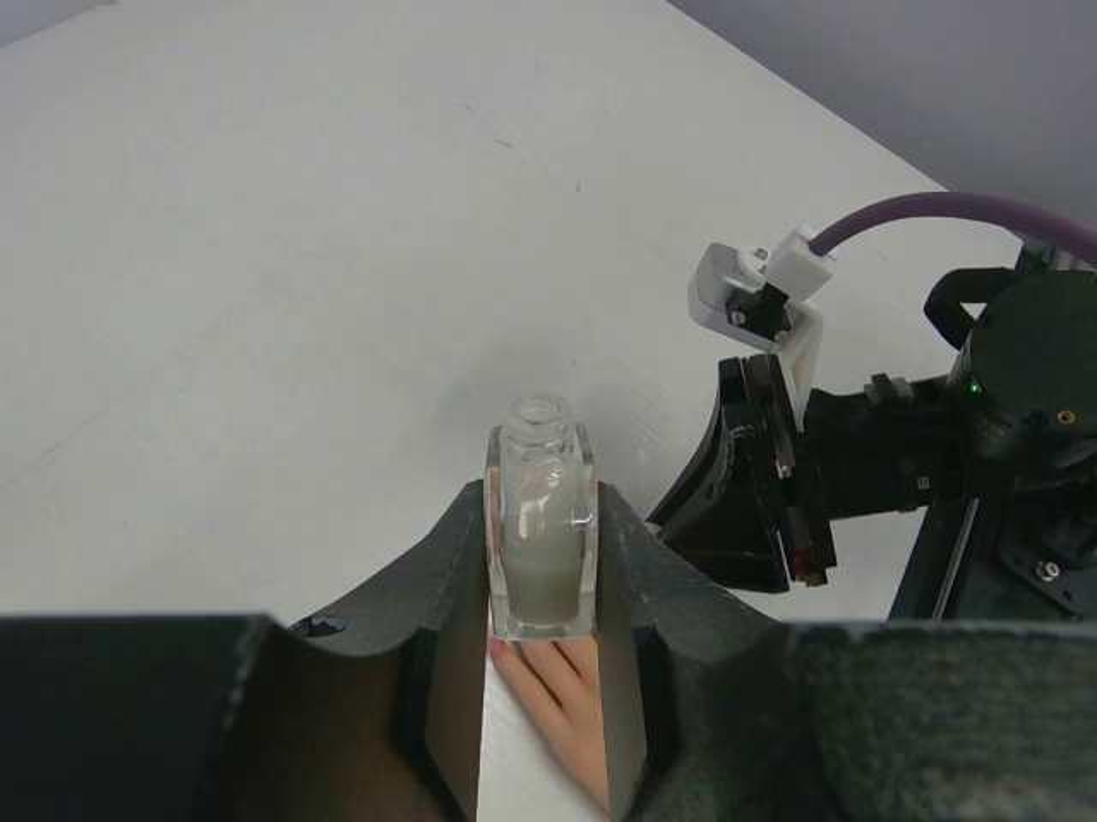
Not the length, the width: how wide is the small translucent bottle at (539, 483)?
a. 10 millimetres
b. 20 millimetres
b

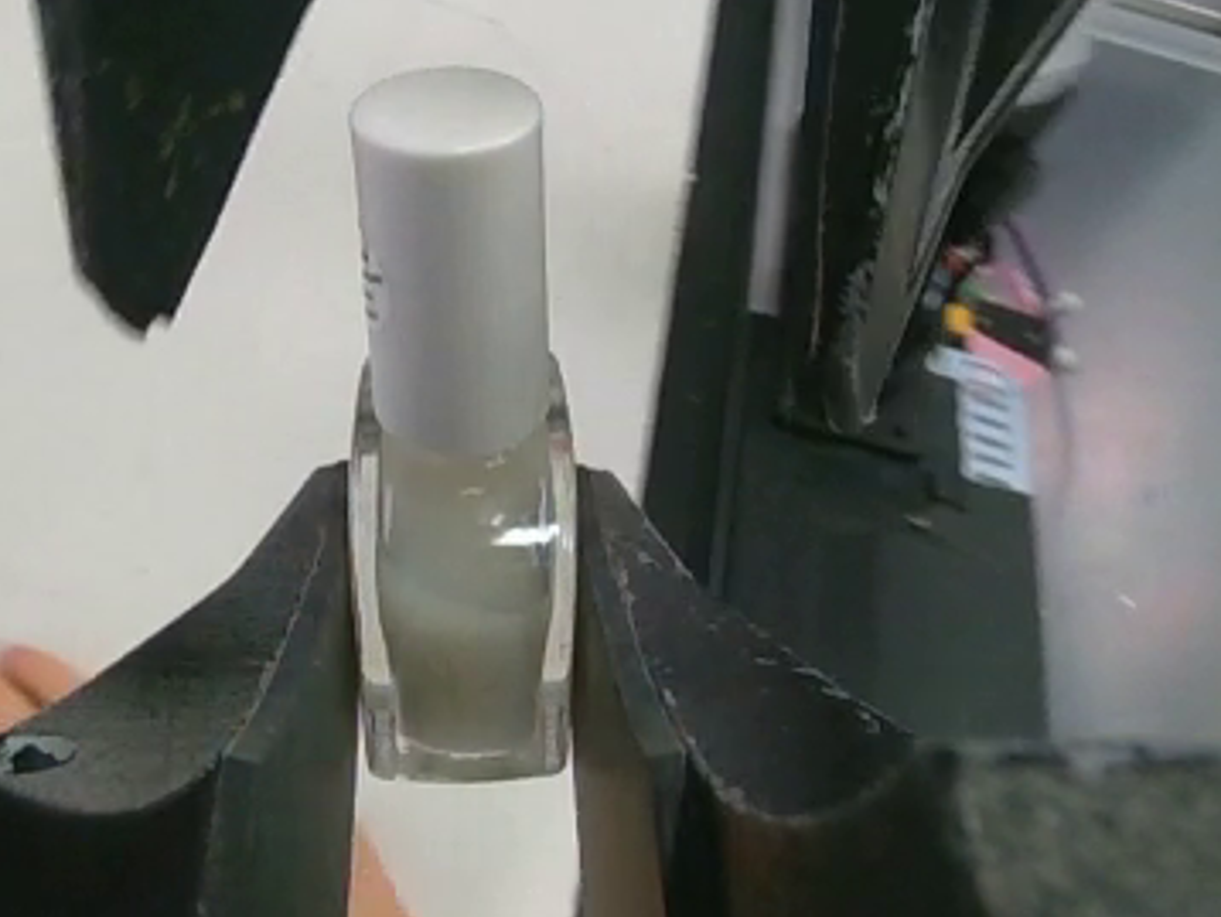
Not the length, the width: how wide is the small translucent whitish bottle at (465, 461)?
19 millimetres.

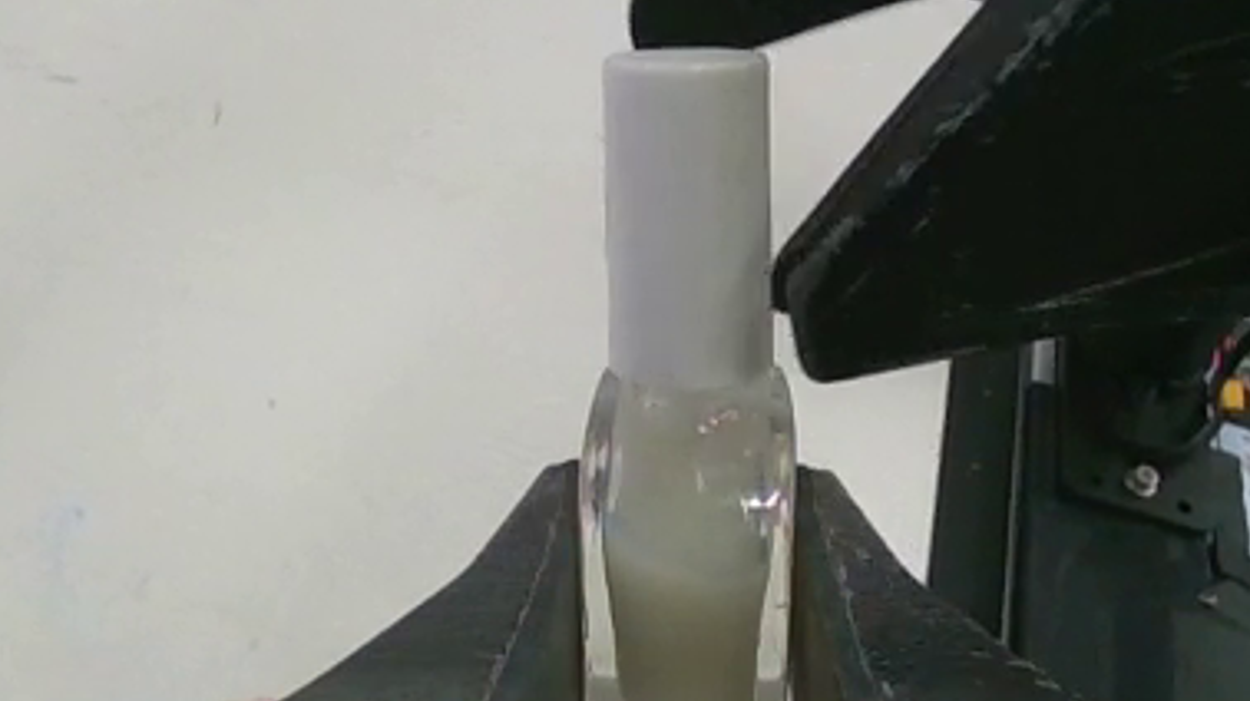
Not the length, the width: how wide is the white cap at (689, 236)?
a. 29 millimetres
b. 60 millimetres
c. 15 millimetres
c

